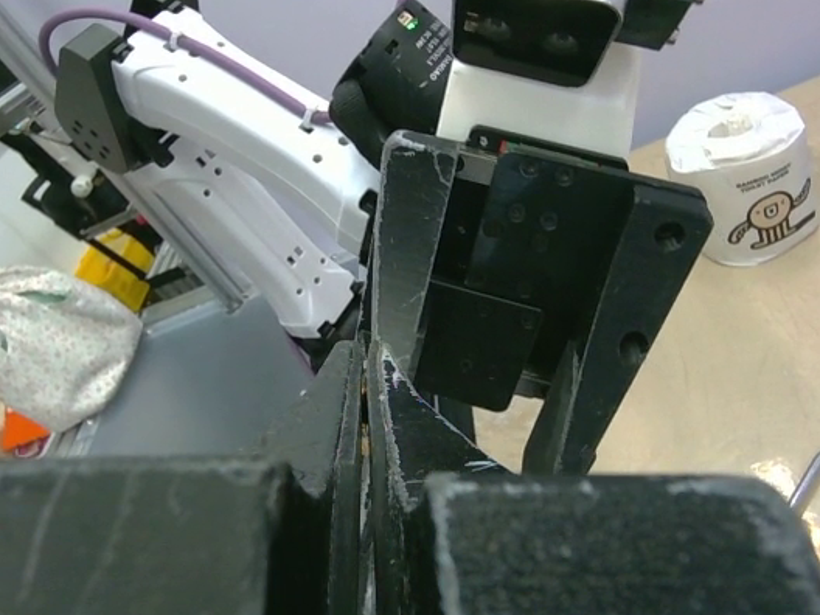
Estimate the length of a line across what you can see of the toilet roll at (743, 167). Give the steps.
Actual size ≈ 14.8 cm
Edge pixels: (717, 98), (776, 255)
Size in the image = √((776 - 717)² + (255 - 98)²) = 168 px
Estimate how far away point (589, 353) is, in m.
0.17
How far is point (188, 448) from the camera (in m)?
0.74
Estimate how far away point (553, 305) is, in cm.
19.2
